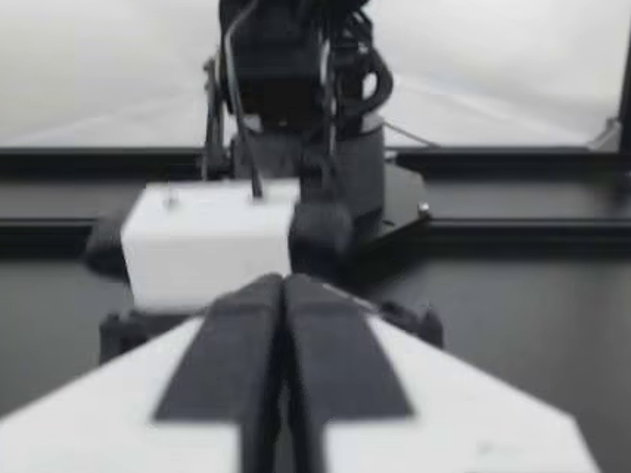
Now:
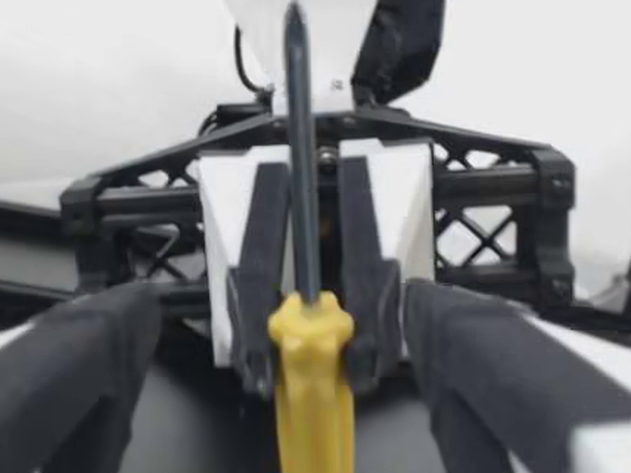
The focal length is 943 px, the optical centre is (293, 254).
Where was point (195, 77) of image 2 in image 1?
[199, 3]
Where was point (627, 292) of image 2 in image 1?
[619, 132]
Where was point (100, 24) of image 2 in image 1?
out of view
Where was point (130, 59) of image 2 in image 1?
out of view
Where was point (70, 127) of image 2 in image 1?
[96, 69]
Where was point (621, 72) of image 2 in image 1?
out of view
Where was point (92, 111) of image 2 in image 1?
[113, 51]
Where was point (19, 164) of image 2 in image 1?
[59, 110]
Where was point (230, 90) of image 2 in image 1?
hidden
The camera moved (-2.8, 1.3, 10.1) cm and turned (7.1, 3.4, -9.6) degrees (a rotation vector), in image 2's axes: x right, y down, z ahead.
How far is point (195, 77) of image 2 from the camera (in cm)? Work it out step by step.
Match in image 1: (199, 3)
Lens distortion: small
Without the rotation = (199, 3) rotated by (-7.1, -3.4, 9.6) degrees = (178, 107)
Shift in y = 107 - 77 = 30 px
Pixels from centre = 107 - 254 = -147 px
Depth = (focal length × move down - pixels from centre × move ahead) / shift = (943 × 1.3 - (-147) × 10.1) / 30 = (1225.9 - (-1484.7)) / 30 = 2710.6 / 30 = 90.4 cm
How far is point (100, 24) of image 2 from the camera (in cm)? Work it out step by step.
Match in image 1: out of view, so can't triangulate
Depth by eye ≈ 85.5 cm
